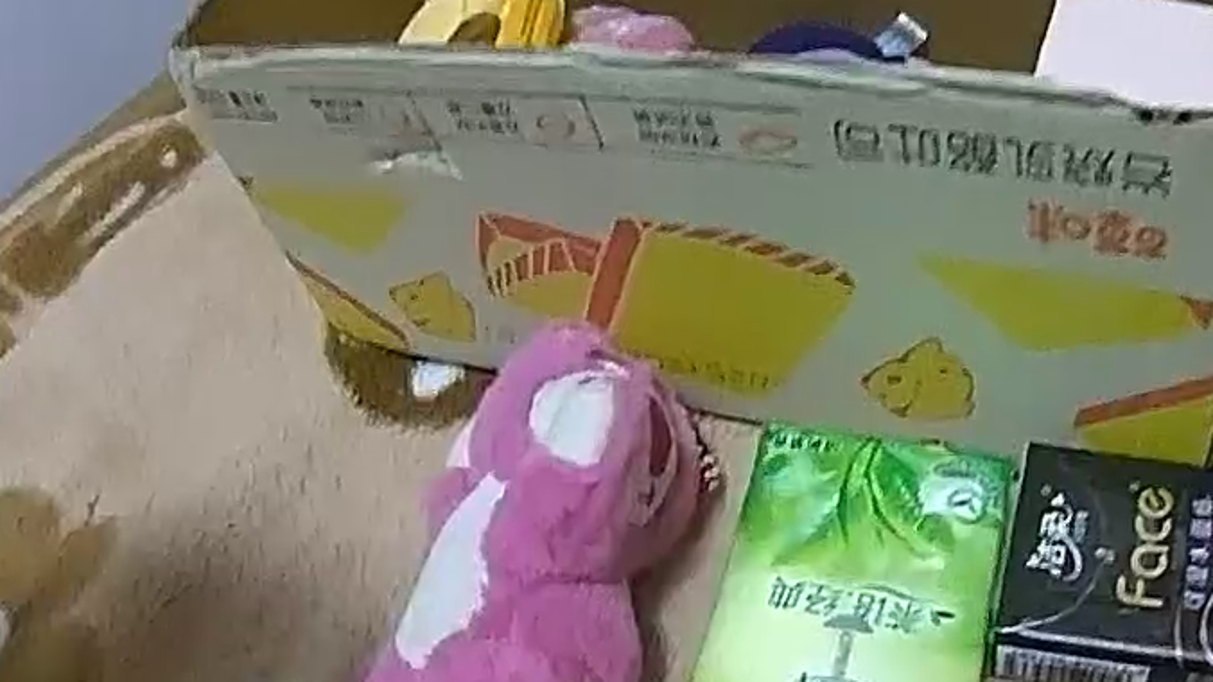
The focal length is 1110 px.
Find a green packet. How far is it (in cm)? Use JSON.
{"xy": [846, 648], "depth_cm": 19.7}
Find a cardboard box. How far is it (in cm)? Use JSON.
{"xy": [946, 244], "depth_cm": 19.3}
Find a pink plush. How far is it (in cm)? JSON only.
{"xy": [567, 487], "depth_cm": 20.0}
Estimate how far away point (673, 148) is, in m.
0.196
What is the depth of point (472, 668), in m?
0.196
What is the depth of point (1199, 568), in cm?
20.0
